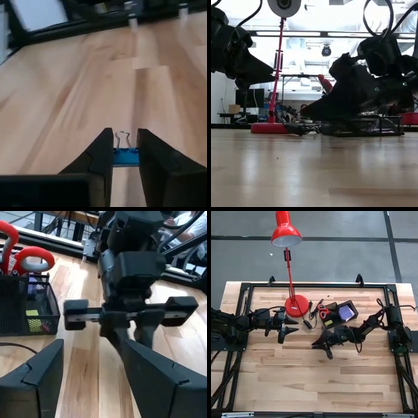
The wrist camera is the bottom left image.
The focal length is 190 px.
how far ahead along the gripper direction is the organizer seen at <6, 303> roughly 13.6 centimetres
The organizer seen at <6, 303>: left or right of the hand? left
